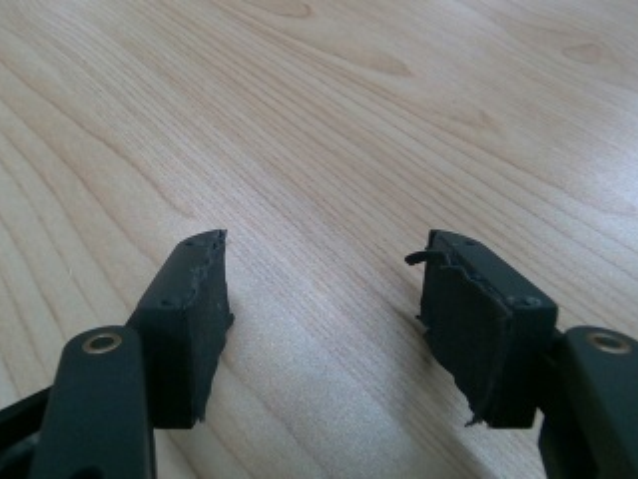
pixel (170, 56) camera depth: 6.2 inches.
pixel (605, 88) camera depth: 6.3 inches.
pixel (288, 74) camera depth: 6.1 inches.
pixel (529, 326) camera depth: 2.6 inches.
